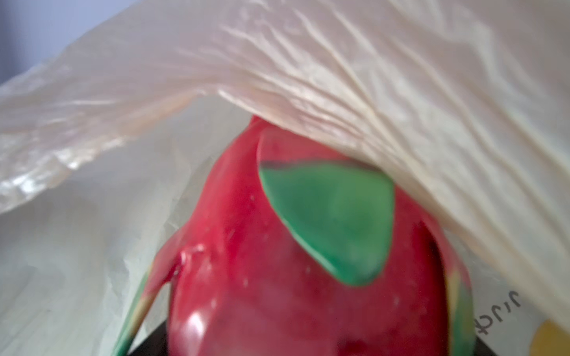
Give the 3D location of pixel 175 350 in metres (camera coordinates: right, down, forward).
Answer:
(-0.024, 0.036, 0.062)

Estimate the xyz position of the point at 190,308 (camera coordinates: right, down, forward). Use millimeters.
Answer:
(-20, 27, 60)

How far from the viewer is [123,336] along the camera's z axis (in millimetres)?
74

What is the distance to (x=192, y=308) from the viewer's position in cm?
6.0

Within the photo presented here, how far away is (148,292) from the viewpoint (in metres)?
0.072

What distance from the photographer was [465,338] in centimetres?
6.6

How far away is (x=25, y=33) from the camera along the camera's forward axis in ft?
1.400

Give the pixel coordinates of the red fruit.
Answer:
[295, 292]

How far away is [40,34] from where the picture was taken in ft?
1.416

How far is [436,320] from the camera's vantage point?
6.5 centimetres

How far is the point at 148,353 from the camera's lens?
0.074 meters
